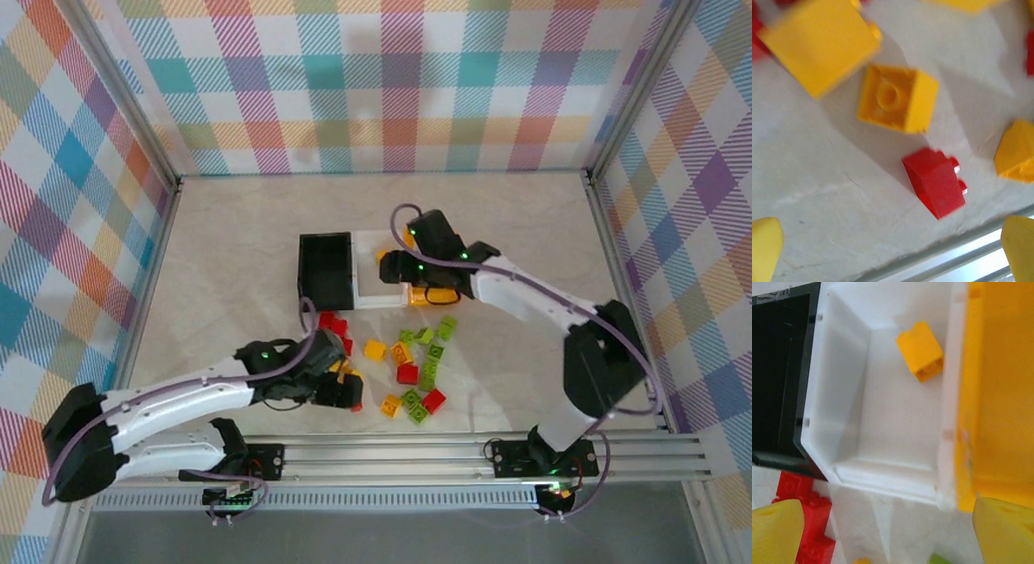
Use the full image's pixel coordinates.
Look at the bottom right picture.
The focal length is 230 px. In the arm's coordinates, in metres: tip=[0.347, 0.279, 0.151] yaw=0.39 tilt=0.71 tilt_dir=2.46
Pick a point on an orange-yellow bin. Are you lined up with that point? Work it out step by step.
Orange-yellow bin: at (1022, 370)
Spot straight below the gripper: (933, 485)
Offset right in the picture: about 0.073 m
Offset up in the picture: about 0.093 m
Picture right, in the arm's axes = (cos(yaw), sin(yaw)) = (cos(0.39), sin(0.39)) = (0.925, 0.380)
Picture up, in the arm's axes = (-sin(yaw), cos(yaw)) = (-0.380, 0.925)
Move = offset right * picture right + offset up * picture up = 0.073 * (0.925, 0.380) + 0.093 * (-0.380, 0.925) = (0.032, 0.114) m
Target = tip + move = (0.347, 0.279) + (0.032, 0.114) = (0.379, 0.393) m
Length of the move = sqrt(0.032^2 + 0.114^2) = 0.118 m
Lined up (within 0.02 m)? 0.118 >= 0.02, so no
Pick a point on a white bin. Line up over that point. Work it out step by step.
White bin: at (845, 404)
Spot straight below the gripper: (933, 485)
Offset right in the picture: about -0.084 m
Offset up in the picture: about 0.074 m
Picture right, in the arm's axes = (cos(yaw), sin(yaw)) = (cos(0.39), sin(0.39)) = (0.925, 0.380)
Picture up, in the arm's axes = (-sin(yaw), cos(yaw)) = (-0.380, 0.925)
Move = offset right * picture right + offset up * picture up = -0.084 * (0.925, 0.380) + 0.074 * (-0.380, 0.925) = (-0.106, 0.037) m
Target = tip + move = (0.347, 0.279) + (-0.106, 0.037) = (0.241, 0.316) m
Length of the move = sqrt((-0.106)^2 + 0.037^2) = 0.112 m
Lined up before moving (within 0.02 m)? 0.112 >= 0.02, so no
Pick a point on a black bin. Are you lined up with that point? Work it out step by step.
Black bin: at (762, 381)
Spot straight below the gripper: (933, 485)
Offset right in the picture: about -0.200 m
Offset up in the picture: about 0.115 m
Picture right, in the arm's axes = (cos(yaw), sin(yaw)) = (cos(0.39), sin(0.39)) = (0.925, 0.380)
Picture up, in the arm's axes = (-sin(yaw), cos(yaw)) = (-0.380, 0.925)
Move = offset right * picture right + offset up * picture up = -0.200 * (0.925, 0.380) + 0.115 * (-0.380, 0.925) = (-0.229, 0.030) m
Target = tip + move = (0.347, 0.279) + (-0.229, 0.030) = (0.118, 0.309) m
Length of the move = sqrt((-0.229)^2 + 0.030^2) = 0.231 m
Lined up (within 0.02 m)? 0.231 >= 0.02, so no
